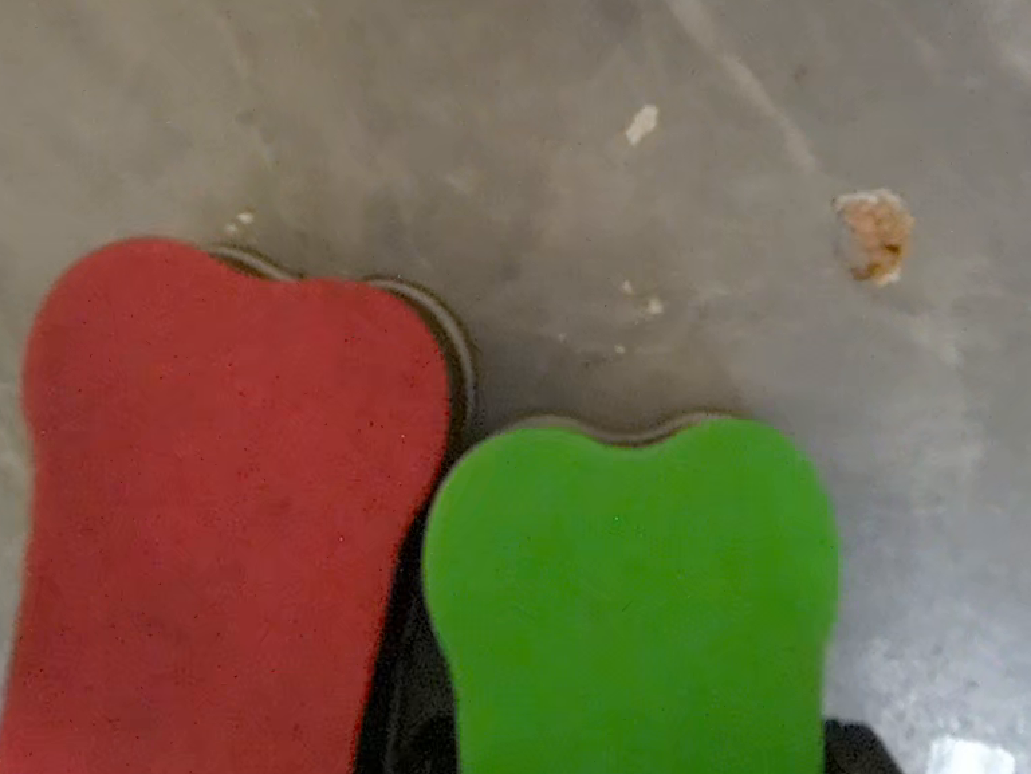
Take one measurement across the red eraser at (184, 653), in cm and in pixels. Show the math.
Actual span ≈ 3.5 cm
Endpoints: (16, 628), (372, 681)
Apparent span = √((372 - 16)² + (681 - 628)²) = 360 px
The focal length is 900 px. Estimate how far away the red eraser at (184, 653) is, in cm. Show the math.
Distance from the camera = focal length × actual span / apparent span = 900 × 3.5 / 360 = 8.8 cm
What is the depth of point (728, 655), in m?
0.083
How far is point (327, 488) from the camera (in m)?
0.087
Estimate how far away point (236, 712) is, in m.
0.087
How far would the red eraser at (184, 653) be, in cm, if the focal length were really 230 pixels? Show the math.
Distance from the camera = focal length × actual span / apparent span = 230 × 3.5 / 360 = 2.2 cm
